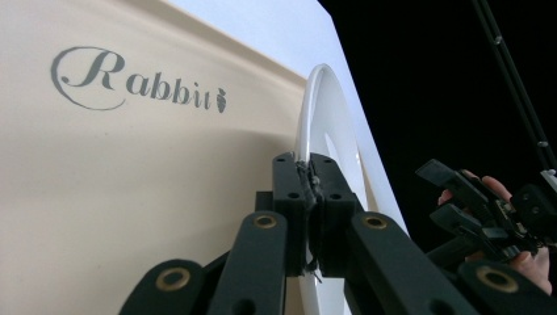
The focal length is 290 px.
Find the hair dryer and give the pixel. I can't tell, because I don't see any hair dryer.
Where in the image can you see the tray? x=132, y=183
